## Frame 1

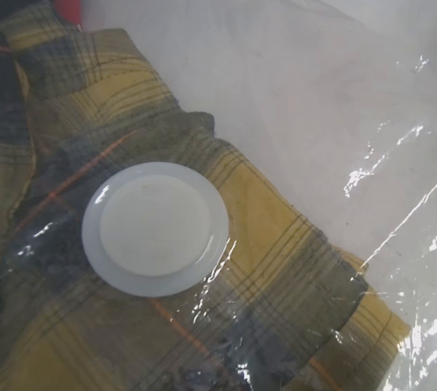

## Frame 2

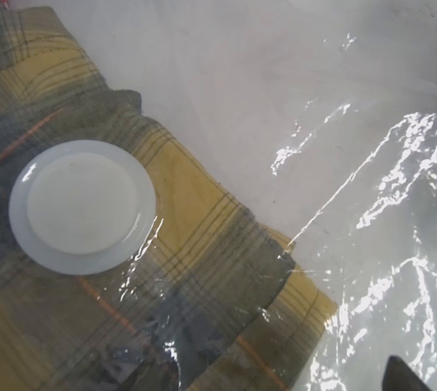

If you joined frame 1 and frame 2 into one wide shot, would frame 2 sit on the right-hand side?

yes

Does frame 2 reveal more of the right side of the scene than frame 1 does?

yes

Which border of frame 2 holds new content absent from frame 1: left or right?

right

